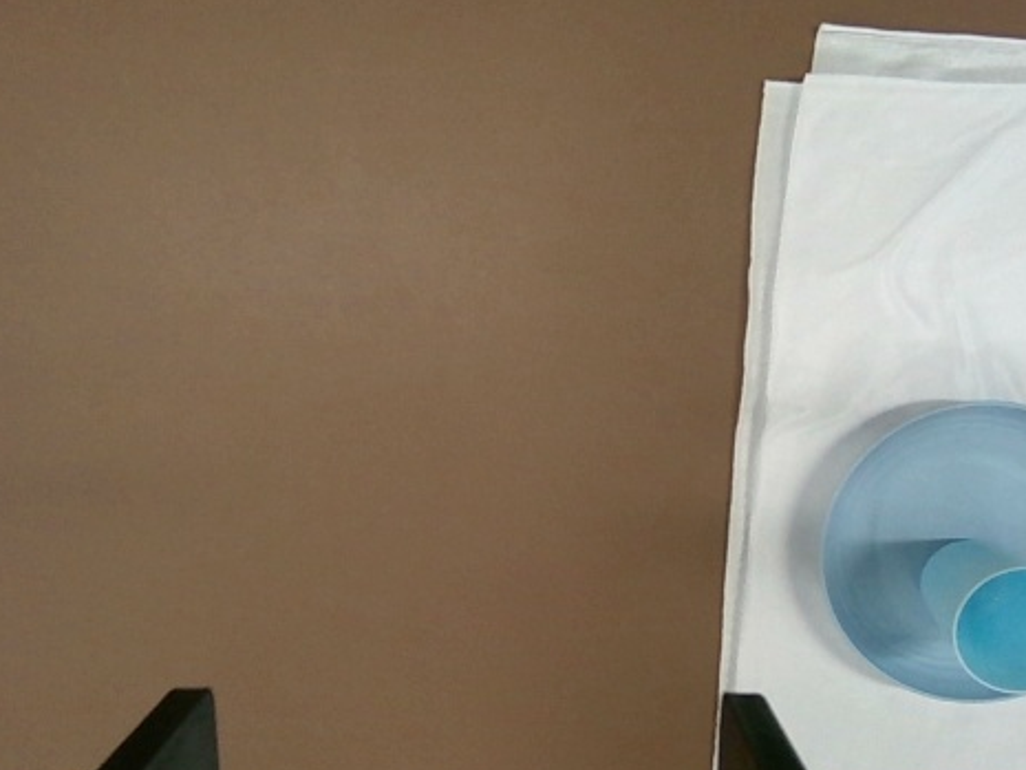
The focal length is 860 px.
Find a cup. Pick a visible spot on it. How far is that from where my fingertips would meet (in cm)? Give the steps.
Where the fingertips would meet: pixel (467, 743), depth ≈ 16.4 cm
Cup: pixel (1020, 632), depth ≈ 51.4 cm
Ahead = object depth − fingertip depth = 51.4 − 16.4 = 35.0 cm
Right of the fingertips ≈ 31.3 cm
Down from the fingertips ≈ 6.6 cm
Distance = √(ahead² + right² + down²) = √(35.0² + 31.3² + 6.6²) = 47.4 cm
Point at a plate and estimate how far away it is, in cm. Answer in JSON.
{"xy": [980, 497], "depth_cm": 55.5}
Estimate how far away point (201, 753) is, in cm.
14.6
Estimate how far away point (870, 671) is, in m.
0.580
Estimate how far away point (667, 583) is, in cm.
58.8
